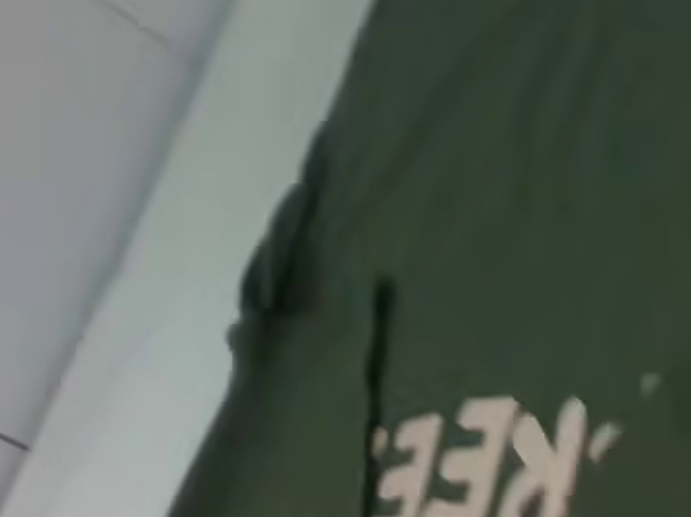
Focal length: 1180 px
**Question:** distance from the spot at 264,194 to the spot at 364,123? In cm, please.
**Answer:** about 12.4 centimetres

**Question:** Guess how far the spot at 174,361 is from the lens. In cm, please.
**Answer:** about 75.7 centimetres

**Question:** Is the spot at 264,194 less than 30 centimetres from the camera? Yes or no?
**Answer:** no

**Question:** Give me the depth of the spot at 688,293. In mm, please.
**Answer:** about 362 millimetres

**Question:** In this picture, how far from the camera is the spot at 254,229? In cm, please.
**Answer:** about 75.9 centimetres

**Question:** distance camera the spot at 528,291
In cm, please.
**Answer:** about 44.1 centimetres

